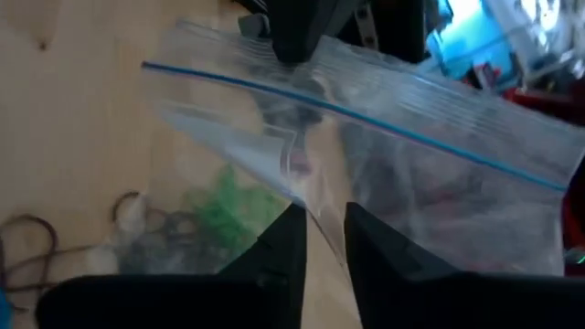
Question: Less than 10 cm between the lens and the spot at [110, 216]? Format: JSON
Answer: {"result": false}

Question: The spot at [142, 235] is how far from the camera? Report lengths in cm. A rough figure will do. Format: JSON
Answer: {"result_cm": 24}

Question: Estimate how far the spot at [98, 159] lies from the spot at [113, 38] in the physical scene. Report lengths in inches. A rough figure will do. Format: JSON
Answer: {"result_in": 5}

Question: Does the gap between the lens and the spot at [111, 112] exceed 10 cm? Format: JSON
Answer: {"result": true}

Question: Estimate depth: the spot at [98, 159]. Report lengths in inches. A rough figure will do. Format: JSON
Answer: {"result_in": 9}

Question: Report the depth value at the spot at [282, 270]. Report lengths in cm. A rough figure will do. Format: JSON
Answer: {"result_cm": 6}

